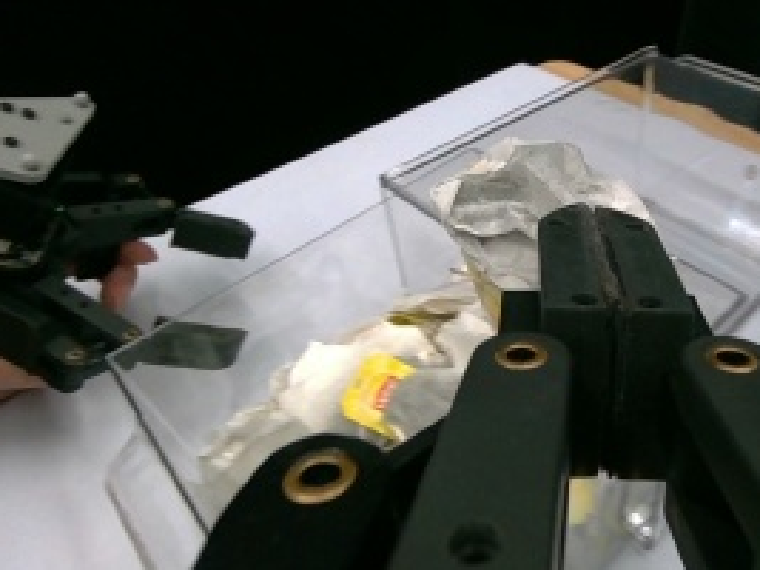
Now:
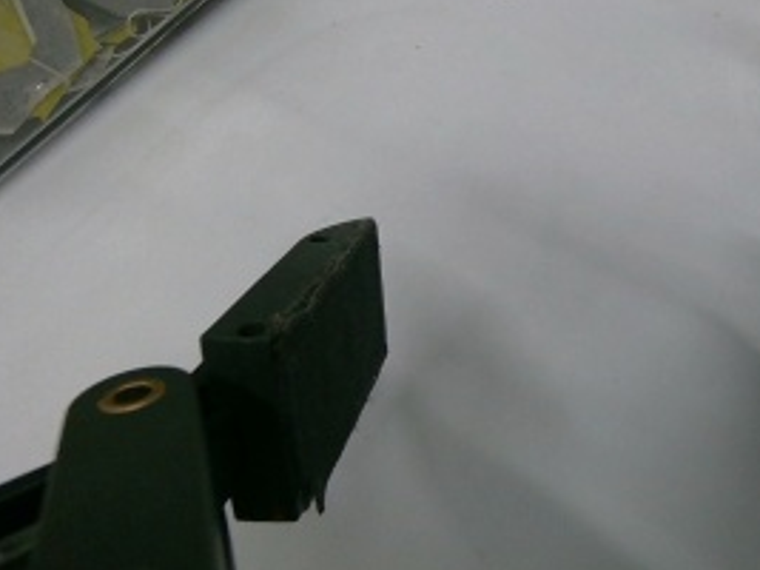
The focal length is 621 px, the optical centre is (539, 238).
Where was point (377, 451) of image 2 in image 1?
out of view
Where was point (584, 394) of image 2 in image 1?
out of view
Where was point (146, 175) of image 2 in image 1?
out of view
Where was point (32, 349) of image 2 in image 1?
out of view
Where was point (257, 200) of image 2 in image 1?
out of view
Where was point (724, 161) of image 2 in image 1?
out of view
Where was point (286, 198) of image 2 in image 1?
out of view
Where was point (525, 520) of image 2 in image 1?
out of view
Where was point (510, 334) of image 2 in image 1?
out of view
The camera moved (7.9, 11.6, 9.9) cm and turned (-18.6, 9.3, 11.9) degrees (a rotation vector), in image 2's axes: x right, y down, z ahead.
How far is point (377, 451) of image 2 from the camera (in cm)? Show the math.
Match in image 1: out of view, so can't triangulate
Depth ≈ 10.5 cm
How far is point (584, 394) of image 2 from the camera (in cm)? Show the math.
Match in image 1: out of view, so can't triangulate
Depth ≈ 10.8 cm
